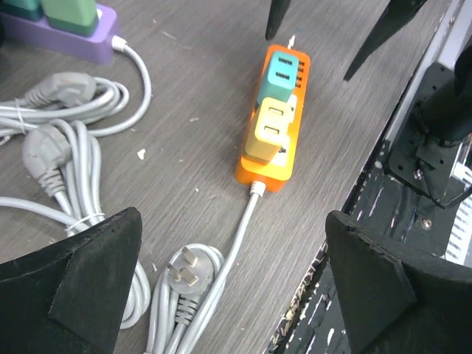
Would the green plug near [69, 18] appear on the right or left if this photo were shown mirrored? right
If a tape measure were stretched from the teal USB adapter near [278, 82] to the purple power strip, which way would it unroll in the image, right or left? left
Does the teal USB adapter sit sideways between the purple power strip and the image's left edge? no
